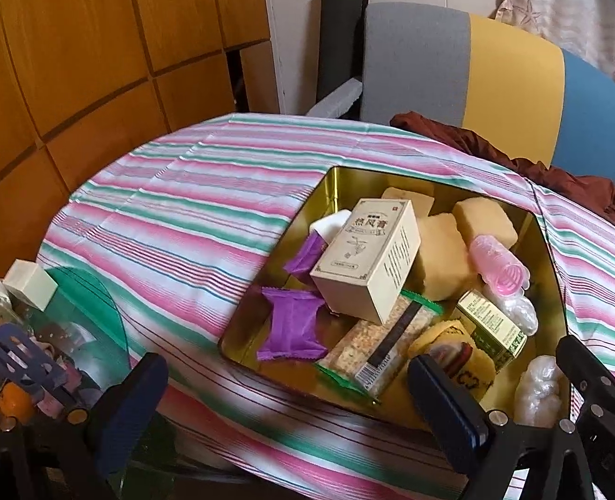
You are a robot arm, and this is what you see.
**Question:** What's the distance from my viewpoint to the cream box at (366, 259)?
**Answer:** 20.3 cm

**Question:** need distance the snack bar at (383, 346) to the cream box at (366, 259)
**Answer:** 6.7 cm

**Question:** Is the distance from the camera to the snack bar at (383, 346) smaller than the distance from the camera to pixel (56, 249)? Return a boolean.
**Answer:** true

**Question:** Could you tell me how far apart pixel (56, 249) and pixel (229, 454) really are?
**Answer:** 45.7 cm

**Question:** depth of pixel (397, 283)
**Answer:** 22.2 cm

